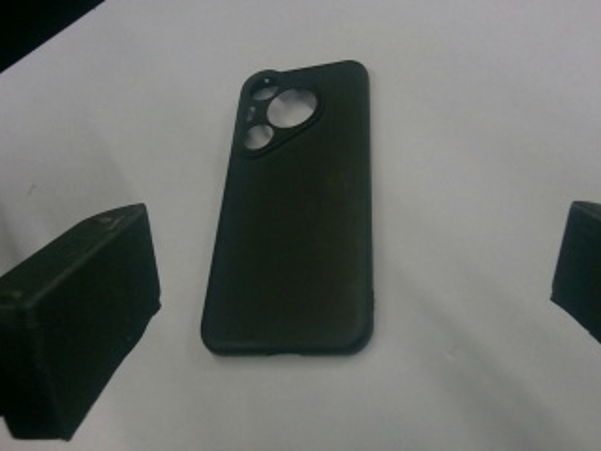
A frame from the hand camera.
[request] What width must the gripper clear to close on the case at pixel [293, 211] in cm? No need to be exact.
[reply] 8 centimetres.
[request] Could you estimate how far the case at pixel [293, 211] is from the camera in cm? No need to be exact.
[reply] 20 centimetres.
